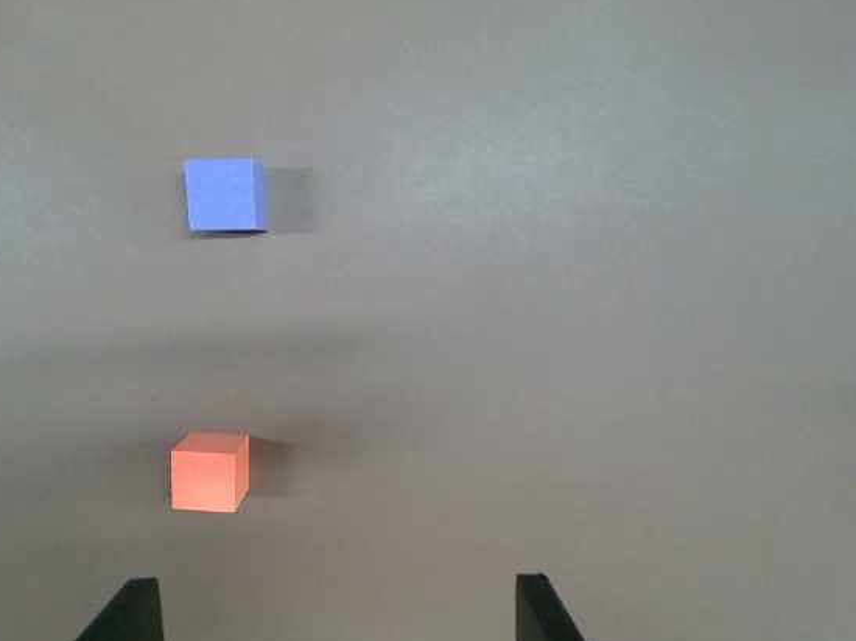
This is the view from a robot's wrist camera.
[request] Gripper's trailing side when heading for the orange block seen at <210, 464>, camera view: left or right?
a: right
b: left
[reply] a
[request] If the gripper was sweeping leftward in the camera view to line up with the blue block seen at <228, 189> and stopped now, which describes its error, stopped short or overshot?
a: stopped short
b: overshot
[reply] a
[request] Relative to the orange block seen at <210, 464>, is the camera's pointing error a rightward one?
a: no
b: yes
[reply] b
